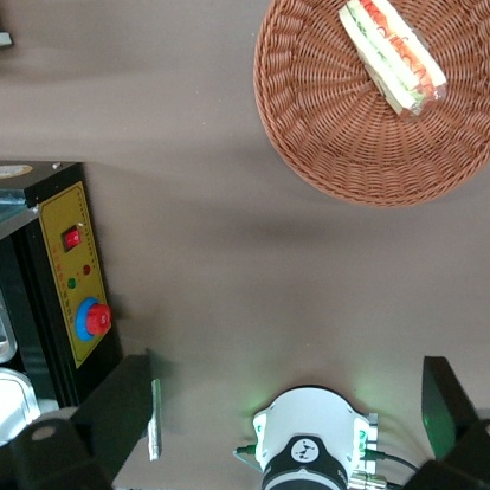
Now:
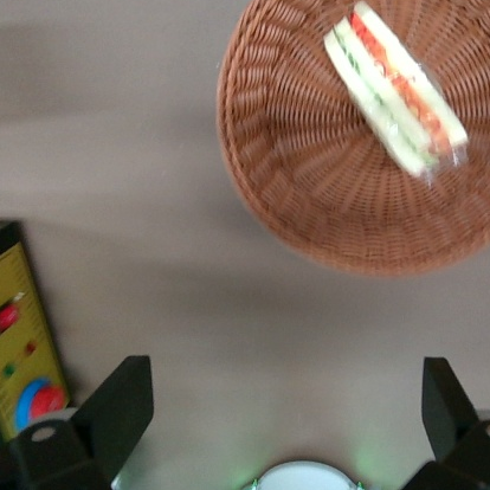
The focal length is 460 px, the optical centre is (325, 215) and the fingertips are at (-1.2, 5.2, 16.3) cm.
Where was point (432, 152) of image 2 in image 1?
[420, 91]
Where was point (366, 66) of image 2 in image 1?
[371, 30]
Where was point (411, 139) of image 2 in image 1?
[404, 82]
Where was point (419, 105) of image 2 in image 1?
[411, 58]
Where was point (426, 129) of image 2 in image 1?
[416, 75]
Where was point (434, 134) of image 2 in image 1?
[422, 78]
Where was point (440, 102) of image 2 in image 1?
[427, 55]
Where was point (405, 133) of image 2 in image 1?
[400, 78]
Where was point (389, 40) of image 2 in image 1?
[389, 11]
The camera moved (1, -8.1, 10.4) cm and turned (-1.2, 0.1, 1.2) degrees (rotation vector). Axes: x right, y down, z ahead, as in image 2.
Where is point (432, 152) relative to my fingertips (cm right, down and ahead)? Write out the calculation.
Match in image 1: (420, 91)
Lens distortion: small
Corrected for the turn = (420, 91) rotated by (1.2, -0.1, -1.2) degrees = (417, 79)
Shift in y = 79 - 152 = -73 px
Pixels from centre = 79 - 215 = -136 px
Depth = (focal length * move down - pixels from centre * move ahead) / shift = (460 * (-8.1) - (-136) * 10.4) / (-73) = (-3726 - (-1414.4)) / (-73) = -2311.6 / (-73) = 31.7 cm
Right of the camera = (x - centre x) * depth / focal length = (432 - 325) * 31.7 / 460 = 7.4 cm
Down from the camera = (y - centre y) * depth / focal length = (152 - 215) * 31.7 / 460 = -4.3 cm
Offset = (right, down, depth) - fingertips = (7.4, -4.3, 31.7) - (-1.2, 5.2, 16.3) = (8.6, -9.5, 15.4) cm
Would closing now pinch that exact spot? no
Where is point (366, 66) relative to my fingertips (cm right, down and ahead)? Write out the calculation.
Match in image 1: (371, 30)
Lens distortion: small
Corrected for the turn = (371, 30) rotated by (1.2, -0.1, -1.2) degrees = (367, 18)
Shift in y = 18 - 66 = -48 px
Pixels from centre = 18 - 215 = -197 px
Depth = (focal length * move down - pixels from centre * move ahead) / shift = (460 * (-8.1) - (-197) * 10.4) / (-48) = (-3726 - (-2048.8)) / (-48) = -1677.2 / (-48) = 34.9 cm
Right of the camera = (x - centre x) * depth / focal length = (366 - 325) * 34.9 / 460 = 3.1 cm
Down from the camera = (y - centre y) * depth / focal length = (66 - 215) * 34.9 / 460 = -11.3 cm
Offset = (right, down, depth) - fingertips = (3.1, -11.3, 34.9) - (-1.2, 5.2, 16.3) = (4.3, -16.5, 18.6) cm
Would closing now pinch that exact spot? no
